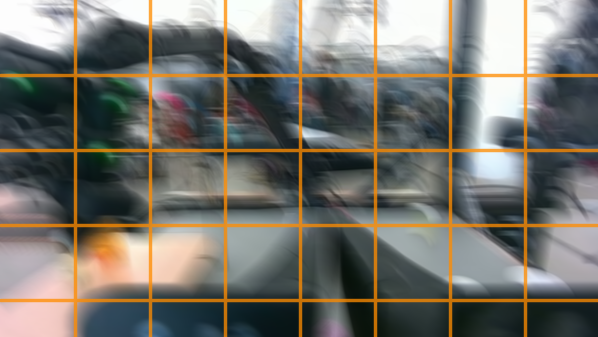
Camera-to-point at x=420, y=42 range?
392.3 centimeters
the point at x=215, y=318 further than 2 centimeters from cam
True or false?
true
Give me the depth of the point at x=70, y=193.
33.9 centimeters
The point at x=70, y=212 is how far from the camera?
34.8 centimeters
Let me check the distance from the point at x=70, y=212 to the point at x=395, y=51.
430.7 centimeters
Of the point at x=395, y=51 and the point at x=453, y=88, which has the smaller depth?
the point at x=453, y=88
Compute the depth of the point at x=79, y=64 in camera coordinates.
32.0 centimeters
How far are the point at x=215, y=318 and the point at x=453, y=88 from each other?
77.5 centimeters
